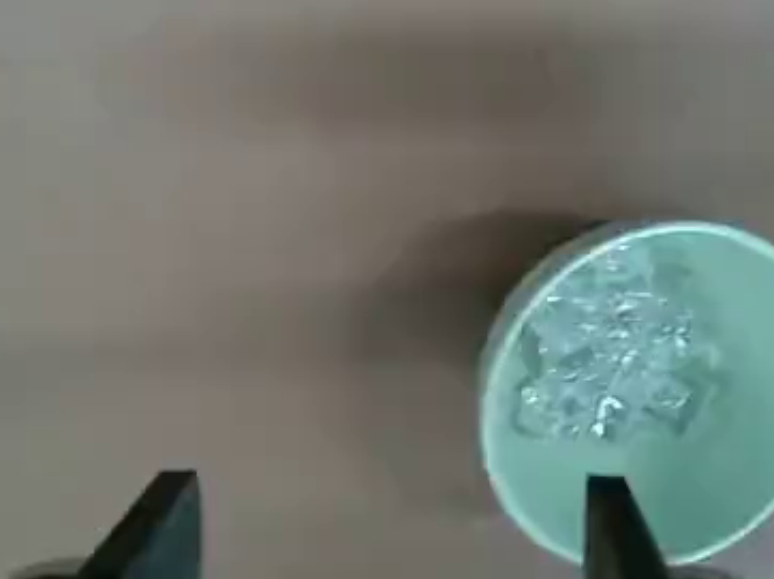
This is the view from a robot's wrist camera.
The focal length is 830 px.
the small pale green bowl near (708, 481) left/right from fingers ... Right by 9.3 cm.
forward distance from fingertips along the approach axis to the small pale green bowl near (708, 481) ... 10.9 cm.
